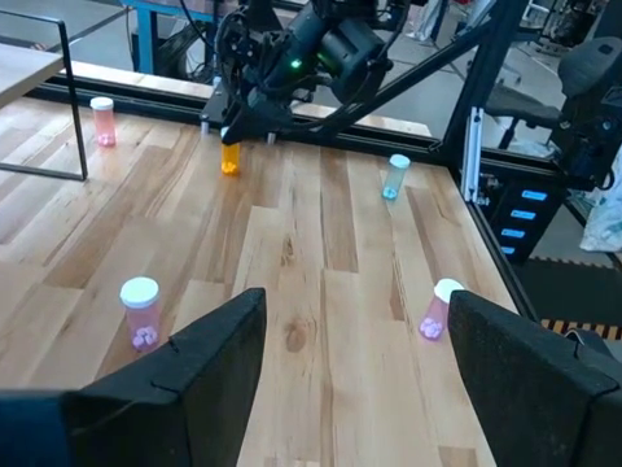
Input: Between saying the cap at pixel (139, 291) is on the photo's right and saying it is on the photo's left, which is accurate, the first or the second?
Output: the second
Input: Listing the cap at pixel (139, 291) and the pink bottle at pixel (433, 324) by position from left to right, someone accidentally reversed the order. Which ended up first, the pink bottle at pixel (433, 324) or the cap at pixel (139, 291)?
Output: the pink bottle
